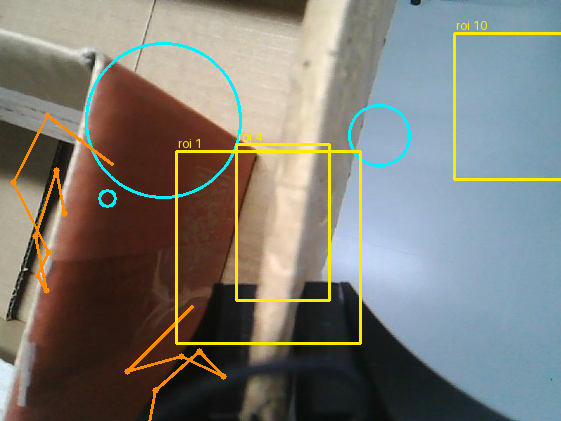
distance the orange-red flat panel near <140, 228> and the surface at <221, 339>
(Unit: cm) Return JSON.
{"value_cm": 8.4}

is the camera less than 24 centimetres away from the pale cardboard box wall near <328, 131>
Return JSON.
{"value": true}

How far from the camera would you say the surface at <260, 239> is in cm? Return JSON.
{"value_cm": 27.9}

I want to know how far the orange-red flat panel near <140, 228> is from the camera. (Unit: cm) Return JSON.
{"value_cm": 16.5}

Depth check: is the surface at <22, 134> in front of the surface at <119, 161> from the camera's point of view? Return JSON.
{"value": false}

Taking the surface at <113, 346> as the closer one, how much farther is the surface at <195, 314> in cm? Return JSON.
{"value_cm": 7.9}

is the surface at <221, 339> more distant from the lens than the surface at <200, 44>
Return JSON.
{"value": false}

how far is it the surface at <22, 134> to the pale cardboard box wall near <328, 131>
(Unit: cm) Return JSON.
{"value_cm": 26.5}

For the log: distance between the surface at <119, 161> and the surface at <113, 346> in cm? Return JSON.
{"value_cm": 8.1}

